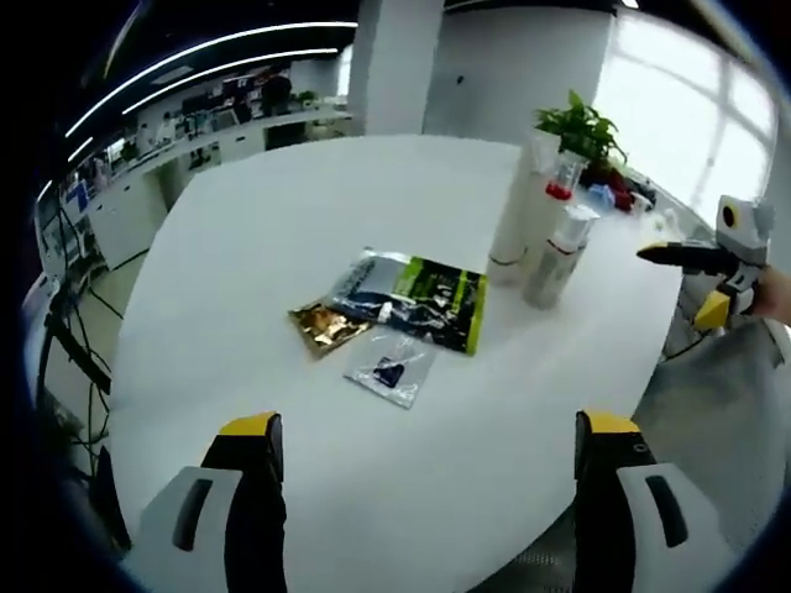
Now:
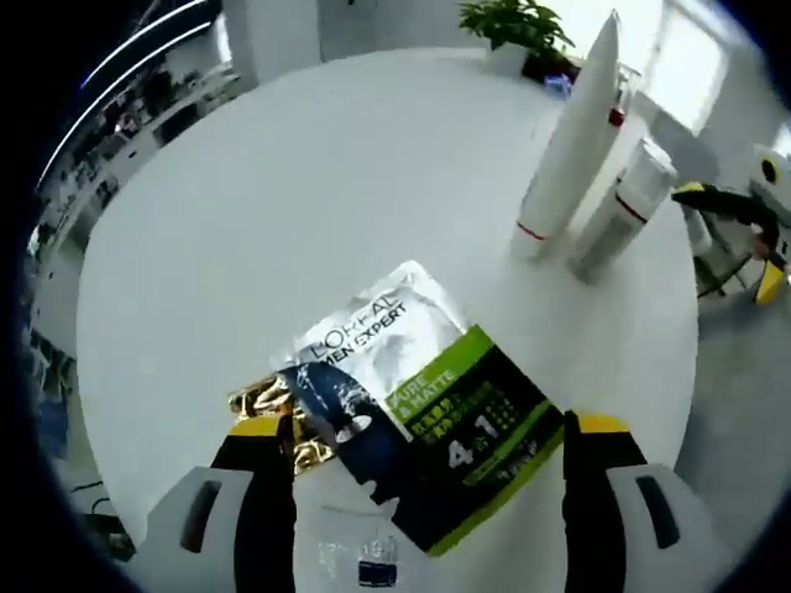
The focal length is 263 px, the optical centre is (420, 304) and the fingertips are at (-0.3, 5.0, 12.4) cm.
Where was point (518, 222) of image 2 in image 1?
[489, 255]
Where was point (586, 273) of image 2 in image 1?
[535, 298]
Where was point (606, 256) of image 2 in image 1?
[544, 283]
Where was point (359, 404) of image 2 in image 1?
[377, 297]
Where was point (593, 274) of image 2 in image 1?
[542, 302]
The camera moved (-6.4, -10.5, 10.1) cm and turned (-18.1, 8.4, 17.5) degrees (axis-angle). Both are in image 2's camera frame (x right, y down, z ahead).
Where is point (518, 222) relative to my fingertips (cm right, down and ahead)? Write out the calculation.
Match in image 1: (489, 255)
Lens distortion: small
Corrected for the turn = (489, 255) rotated by (18.1, -8.4, -17.5) degrees = (422, 148)
Shift in x = 422 - 518 = -96 px
Pixels from centre = 422 - 420 = 2 px
Depth = (focal length * move right - pixels from centre * move ahead) / shift = (263 * (-6.4) - 2 * 10.1) / (-96) = (-1683.2 - 20.2) / (-96) = -1703.4 / (-96) = 17.7 cm
Right of the camera: about 7.2 cm
Down from the camera: about -6.0 cm
From the fingertips = (right, down, depth) - fingertips = (7.2, -6.0, 17.7) - (-0.3, 5.0, 12.4) = (7.5, -11.0, 5.3) cm
If I closed now, would that point be between the fingertips? no
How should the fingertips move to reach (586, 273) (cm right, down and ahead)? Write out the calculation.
Match in image 1: (535, 298)
Lens distortion: too large to triangulate
Estimated depth: about 18.1 cm
Right of the camera: about 13.4 cm
Down from the camera: about -2.5 cm
From the fingertips = (right, down, depth) - fingertips = (13.4, -2.5, 18.1) - (-0.3, 5.0, 12.4) = (13.7, -7.5, 5.7) cm
If I closed now, would that point be between the fingertips? no
